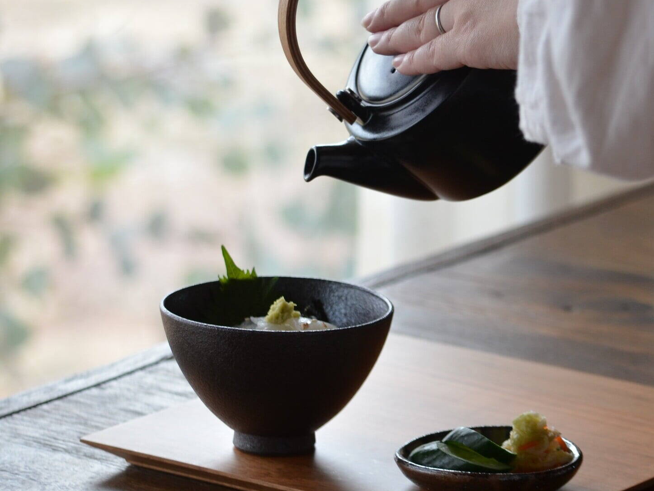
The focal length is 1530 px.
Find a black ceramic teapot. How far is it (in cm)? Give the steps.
Position in the image: (413, 114)
Edges: (278, 12), (504, 183)
Size in the image = √((504 - 278)² + (183 - 12)²) = 283 px
Physical size ≈ 15.6 cm
Distance from the camera = focal length × physical size / size in the image = 1530 × 15.6 / 283 = 84.3 cm
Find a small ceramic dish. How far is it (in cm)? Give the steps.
Position in the image: (485, 480)
Edges: (397, 465), (571, 478)
Size in the image = √((571 - 397)² + (478 - 465)²) = 174 px
Physical size ≈ 8.9 cm
Distance from the camera = focal length × physical size / size in the image = 1530 × 8.9 / 174 = 78.3 cm
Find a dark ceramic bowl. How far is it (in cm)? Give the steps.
Position in the image: (278, 360)
Edges: (182, 371), (382, 345)
Size in the image = √((382 - 182)² + (371 - 345)²) = 202 px
Physical size ≈ 10.9 cm
Distance from the camera = focal length × physical size / size in the image = 1530 × 10.9 / 202 = 82.6 cm
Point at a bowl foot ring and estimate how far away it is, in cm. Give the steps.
Position in the image: (274, 444)
Edges: (233, 443), (313, 445)
Size in the image = √((313 - 233)² + (445 - 443)²) = 80 px
Physical size ≈ 4.4 cm
Distance from the camera = focal length × physical size / size in the image = 1530 × 4.4 / 80 = 84.2 cm
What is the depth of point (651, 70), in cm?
67.9
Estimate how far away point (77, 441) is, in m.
0.893
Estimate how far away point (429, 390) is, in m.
0.967
